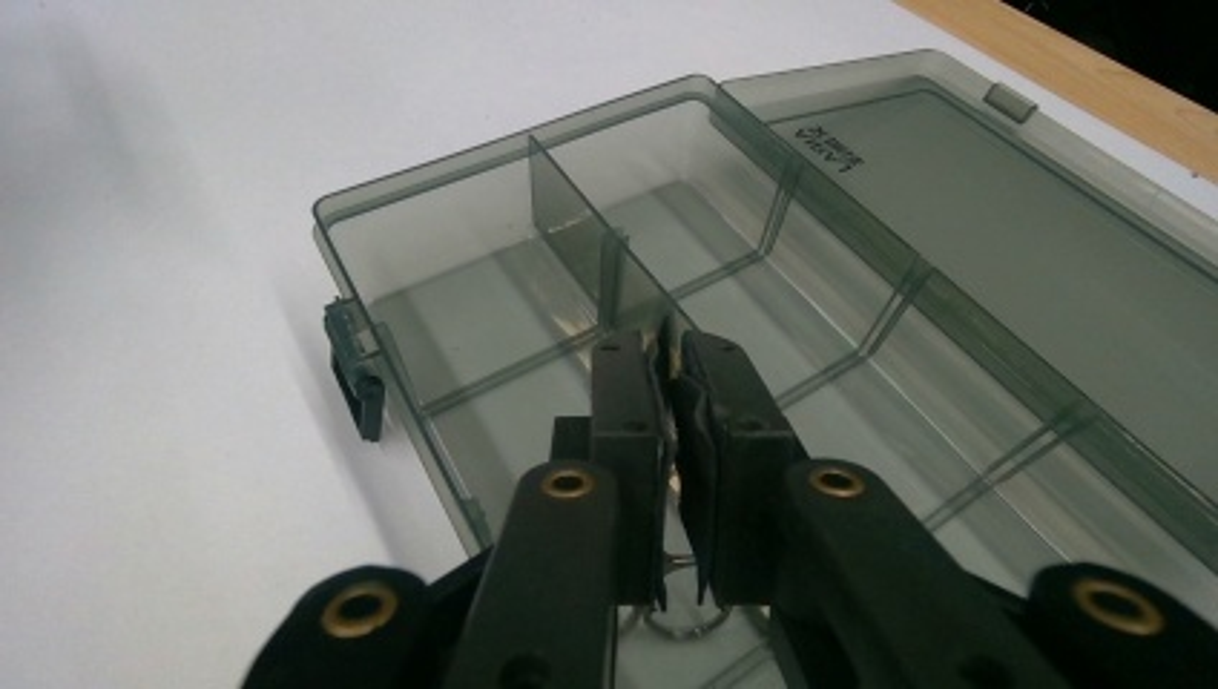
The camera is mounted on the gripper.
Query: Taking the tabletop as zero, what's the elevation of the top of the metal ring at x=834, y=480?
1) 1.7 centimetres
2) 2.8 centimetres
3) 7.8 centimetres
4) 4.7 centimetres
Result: 3
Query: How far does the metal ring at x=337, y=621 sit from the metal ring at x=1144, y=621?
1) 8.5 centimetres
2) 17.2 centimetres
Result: 1
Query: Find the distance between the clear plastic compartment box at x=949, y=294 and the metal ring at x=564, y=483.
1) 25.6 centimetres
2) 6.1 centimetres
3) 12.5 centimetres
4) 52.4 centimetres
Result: 3
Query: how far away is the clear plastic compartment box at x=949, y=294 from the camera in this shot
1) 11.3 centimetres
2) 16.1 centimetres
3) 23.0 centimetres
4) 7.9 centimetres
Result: 2
